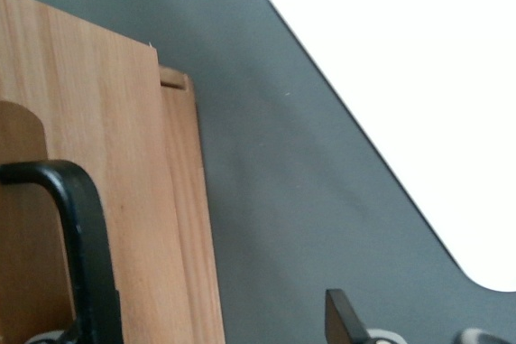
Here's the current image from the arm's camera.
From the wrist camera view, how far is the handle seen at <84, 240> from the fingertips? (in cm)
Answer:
6.8 centimetres.
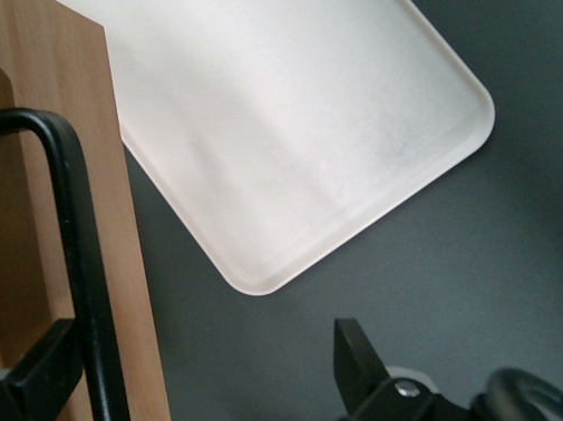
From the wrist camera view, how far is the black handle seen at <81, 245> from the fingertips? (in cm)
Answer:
5.2 centimetres.
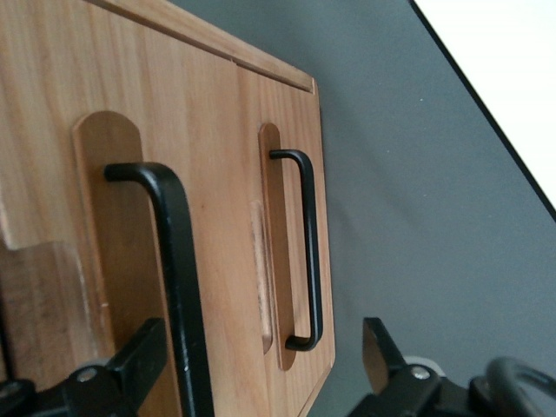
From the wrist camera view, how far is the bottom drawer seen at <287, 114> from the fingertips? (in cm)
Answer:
20.0 centimetres.
